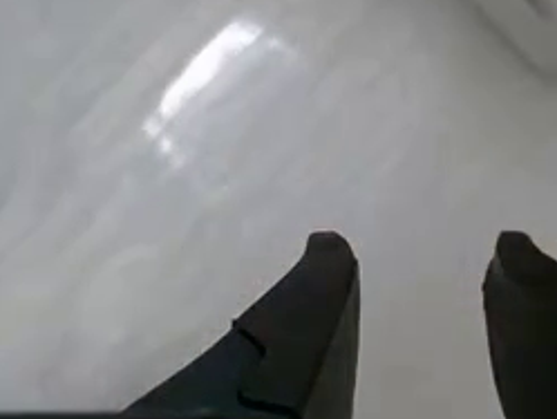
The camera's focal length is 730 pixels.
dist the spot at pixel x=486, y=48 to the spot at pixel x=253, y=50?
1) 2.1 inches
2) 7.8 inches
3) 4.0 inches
3
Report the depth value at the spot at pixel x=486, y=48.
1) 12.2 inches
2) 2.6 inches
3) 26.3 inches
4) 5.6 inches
1
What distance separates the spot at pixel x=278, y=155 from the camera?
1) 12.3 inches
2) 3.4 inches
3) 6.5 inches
1
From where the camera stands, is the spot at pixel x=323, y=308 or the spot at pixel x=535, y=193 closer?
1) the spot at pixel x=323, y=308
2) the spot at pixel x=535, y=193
1
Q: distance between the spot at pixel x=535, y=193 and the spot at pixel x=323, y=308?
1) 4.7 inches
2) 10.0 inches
2
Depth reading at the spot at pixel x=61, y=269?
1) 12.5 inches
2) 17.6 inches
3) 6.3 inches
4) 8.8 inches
1
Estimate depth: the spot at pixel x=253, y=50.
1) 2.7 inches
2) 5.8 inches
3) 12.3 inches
3
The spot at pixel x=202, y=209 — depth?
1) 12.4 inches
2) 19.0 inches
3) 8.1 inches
1
